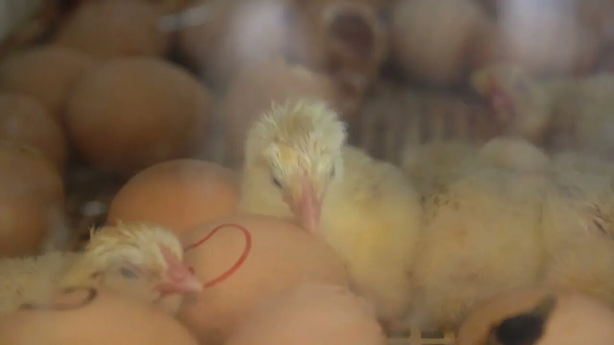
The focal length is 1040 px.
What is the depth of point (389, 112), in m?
0.46
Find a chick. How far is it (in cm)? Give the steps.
Pixel: (335, 196)
Opposite edges: (263, 113), (410, 292)
Apparent size = sqrt((410 - 263)^2 + (292 - 113)^2) = 232 px
Physical size: about 8.0 cm
Depth = focal length * physical size / apparent size = 1040 * 8.0 / 232 = 35.9 cm
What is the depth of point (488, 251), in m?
0.36
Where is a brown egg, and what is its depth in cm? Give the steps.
Pixel: (250, 269)
Opposite edges: (183, 301), (324, 242)
Apparent size = sqrt((324 - 183)^2 + (301 - 242)^2) = 153 px
Physical size: about 4.6 cm
Depth = focal length * physical size / apparent size = 1040 * 4.6 / 153 = 31.3 cm
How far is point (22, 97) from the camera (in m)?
0.41
